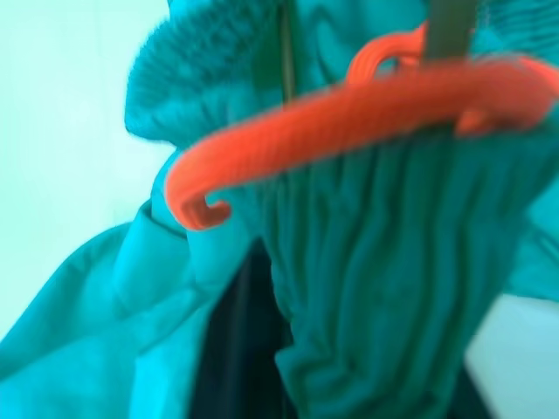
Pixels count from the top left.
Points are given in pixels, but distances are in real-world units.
Now find how far the point at (217, 303) is from the point at (89, 153). Answer: About 18.7 cm apart.
Now find how far the point at (105, 26) is from the point at (377, 102). Answer: About 21.1 cm apart.
Now find how far the point at (416, 104) is from the point at (514, 270). Answer: About 7.1 cm apart.
